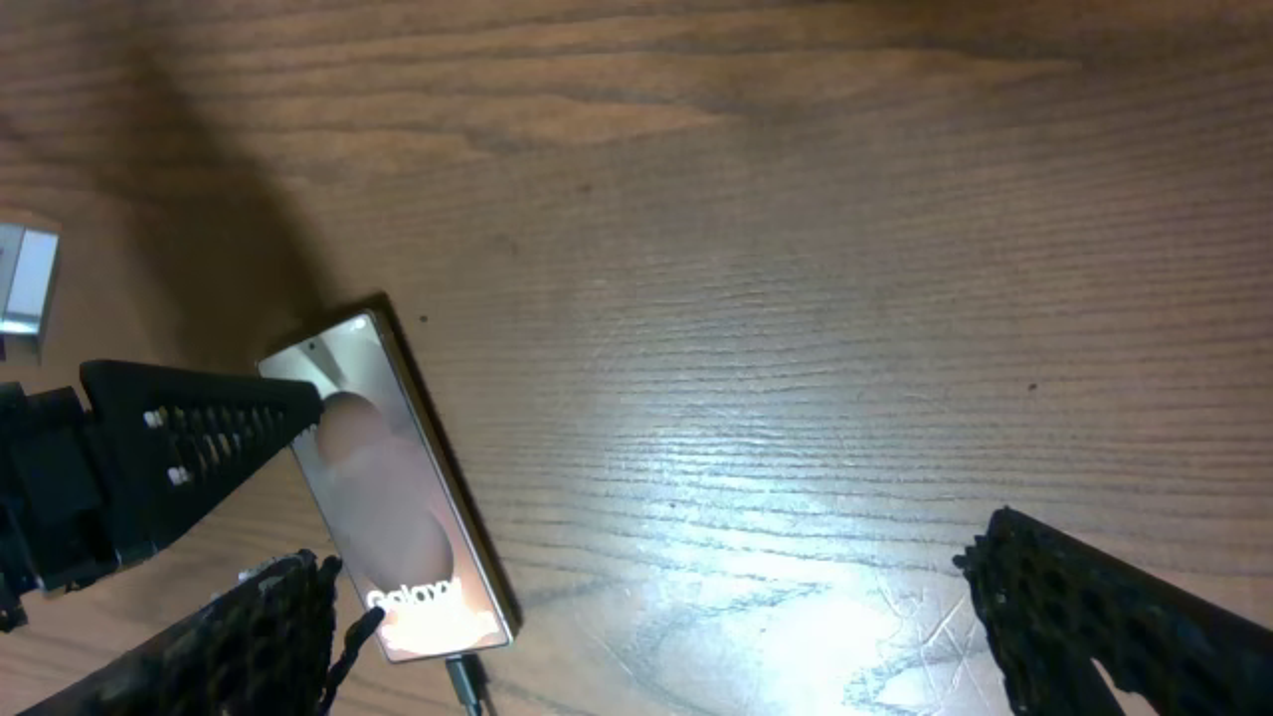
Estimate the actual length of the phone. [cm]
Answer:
16.0
